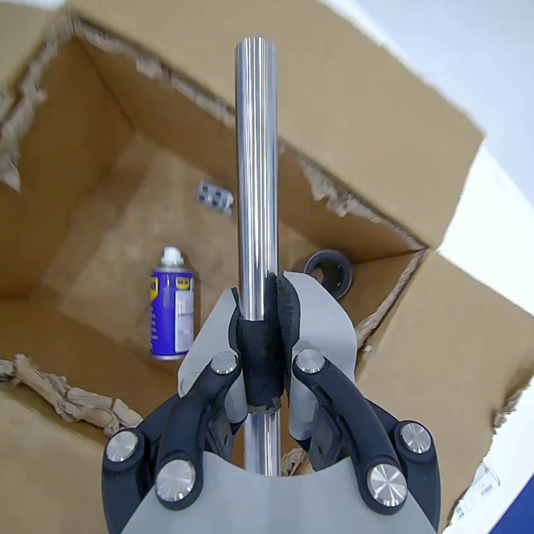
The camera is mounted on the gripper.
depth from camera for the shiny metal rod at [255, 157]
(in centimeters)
10.6

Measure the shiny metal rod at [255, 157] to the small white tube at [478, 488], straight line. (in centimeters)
49.1

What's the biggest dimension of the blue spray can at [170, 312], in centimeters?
11.7

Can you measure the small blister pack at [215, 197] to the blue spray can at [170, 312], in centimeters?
13.6

